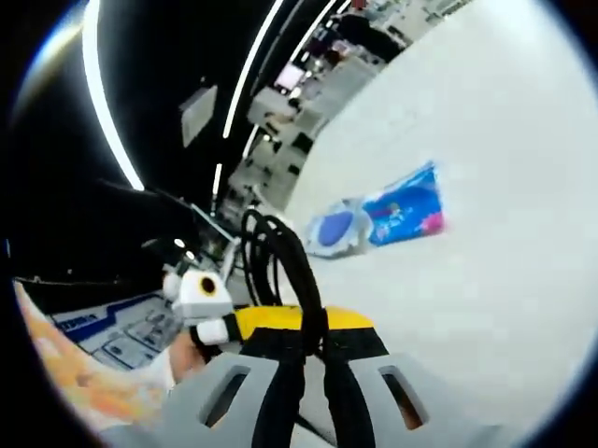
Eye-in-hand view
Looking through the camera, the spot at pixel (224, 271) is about 28.9 inches away.
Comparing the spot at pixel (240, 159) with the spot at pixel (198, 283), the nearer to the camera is the spot at pixel (198, 283).
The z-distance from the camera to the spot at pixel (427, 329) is 5.8 inches.
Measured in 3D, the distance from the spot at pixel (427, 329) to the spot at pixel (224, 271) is 29.6 inches.
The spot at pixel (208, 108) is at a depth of 108.3 inches.
